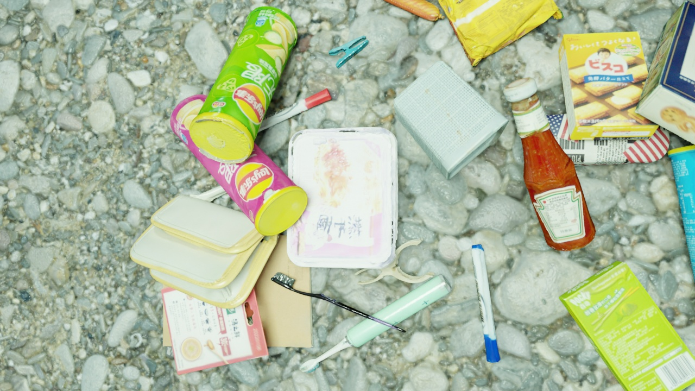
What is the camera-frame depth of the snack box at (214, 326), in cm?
64.9
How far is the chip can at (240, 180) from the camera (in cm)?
62.2
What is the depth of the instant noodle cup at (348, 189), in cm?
63.6
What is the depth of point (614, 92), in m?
0.570
